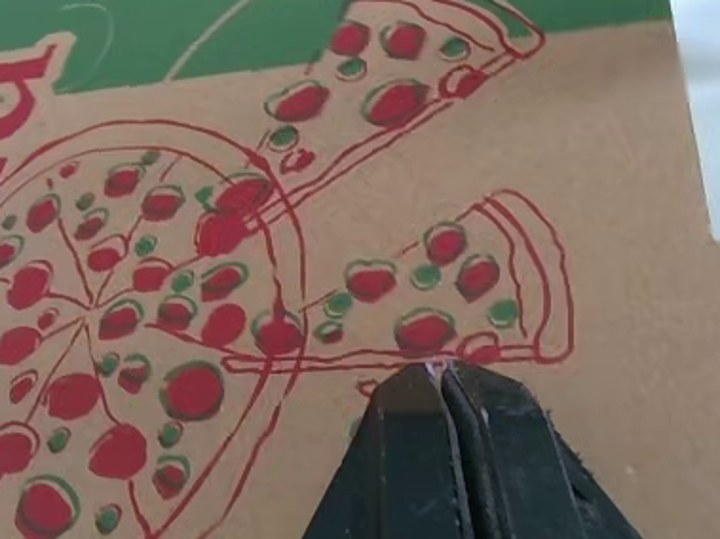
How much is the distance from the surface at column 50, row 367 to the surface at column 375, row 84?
78 mm

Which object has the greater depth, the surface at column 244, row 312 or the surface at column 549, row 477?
The surface at column 244, row 312

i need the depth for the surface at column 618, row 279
105 mm

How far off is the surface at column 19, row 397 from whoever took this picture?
126 mm

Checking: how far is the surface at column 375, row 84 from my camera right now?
144 mm

